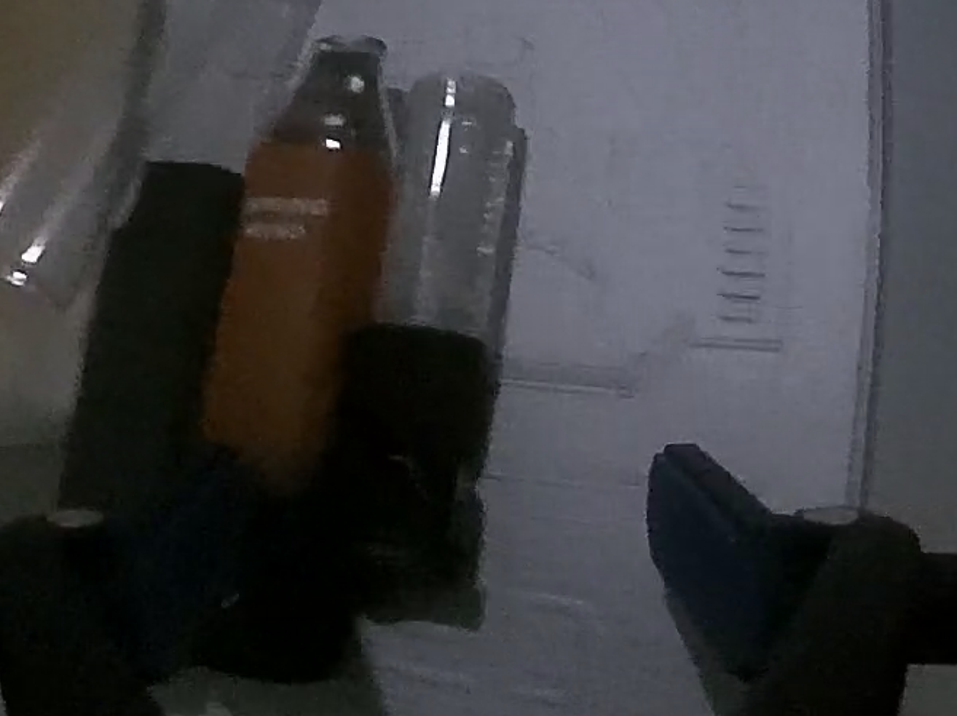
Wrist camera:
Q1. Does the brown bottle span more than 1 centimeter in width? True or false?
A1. true

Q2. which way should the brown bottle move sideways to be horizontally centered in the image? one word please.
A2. right

